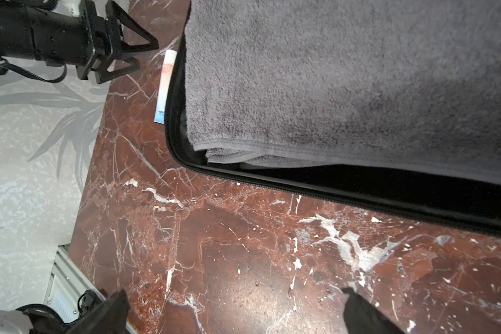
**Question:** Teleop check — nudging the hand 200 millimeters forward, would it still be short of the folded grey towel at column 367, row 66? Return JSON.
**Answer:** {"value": false}

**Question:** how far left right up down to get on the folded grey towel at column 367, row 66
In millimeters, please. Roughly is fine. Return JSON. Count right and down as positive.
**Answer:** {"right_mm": 96, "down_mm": -84}

